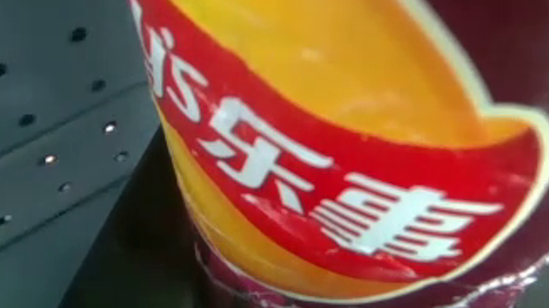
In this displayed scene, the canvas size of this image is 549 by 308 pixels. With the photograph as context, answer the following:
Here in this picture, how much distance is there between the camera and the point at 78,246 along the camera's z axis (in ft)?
0.740

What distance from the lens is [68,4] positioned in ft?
0.471

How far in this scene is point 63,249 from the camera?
22.3 cm

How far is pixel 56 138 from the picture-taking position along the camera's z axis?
18.3cm

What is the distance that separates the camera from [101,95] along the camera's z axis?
181mm

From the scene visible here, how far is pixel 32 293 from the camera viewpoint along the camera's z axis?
21.8 centimetres

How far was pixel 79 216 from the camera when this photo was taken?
0.226 metres

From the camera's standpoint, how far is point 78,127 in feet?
0.608
